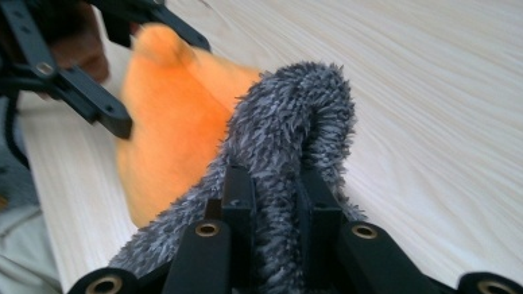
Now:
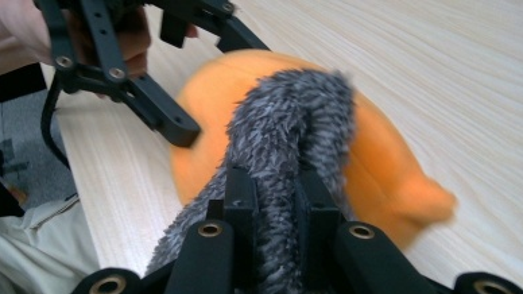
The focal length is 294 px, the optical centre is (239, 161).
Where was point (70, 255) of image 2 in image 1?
[39, 262]
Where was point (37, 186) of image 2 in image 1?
[17, 190]
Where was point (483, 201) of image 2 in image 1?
[440, 197]
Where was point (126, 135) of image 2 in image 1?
[90, 138]
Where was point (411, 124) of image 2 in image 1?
[375, 121]
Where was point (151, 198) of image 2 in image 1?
[113, 202]
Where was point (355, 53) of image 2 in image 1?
[322, 50]
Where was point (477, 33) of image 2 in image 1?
[441, 29]
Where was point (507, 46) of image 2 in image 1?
[468, 42]
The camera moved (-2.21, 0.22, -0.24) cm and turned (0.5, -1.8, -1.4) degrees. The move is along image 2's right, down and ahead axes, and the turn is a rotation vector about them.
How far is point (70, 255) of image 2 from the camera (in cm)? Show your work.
Match in image 1: (39, 262)
Lens distortion: small
Without the rotation = (39, 262) rotated by (-0.5, 1.8, 1.4) degrees = (49, 258)
Disparity in x = 49 - 70 = -21 px
Pixels from centre = 49 - 239 = -190 px
Depth = (focal length · move right - pixels from centre · move ahead) / disparity = (294 · (-2.21) - (-190) · (-0.24)) / (-21) = (-649.74 - 45.6) / (-21) = -695.34 / (-21) = 33.1 cm
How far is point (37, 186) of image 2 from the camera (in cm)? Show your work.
Match in image 1: (17, 190)
Lens distortion: small
Without the rotation = (17, 190) rotated by (-0.5, 1.8, 1.4) degrees = (30, 187)
Disparity in x = 30 - 37 = -7 px, too small to triangulate
Depth ≈ 112.5 cm
